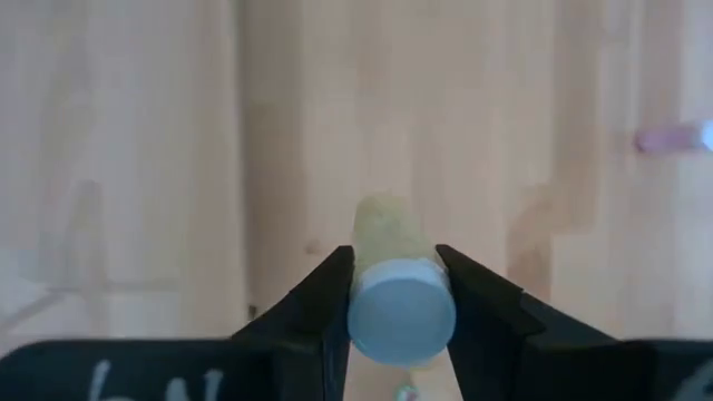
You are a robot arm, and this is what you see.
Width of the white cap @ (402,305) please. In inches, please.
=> 0.9 inches
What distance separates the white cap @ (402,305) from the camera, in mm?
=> 81 millimetres
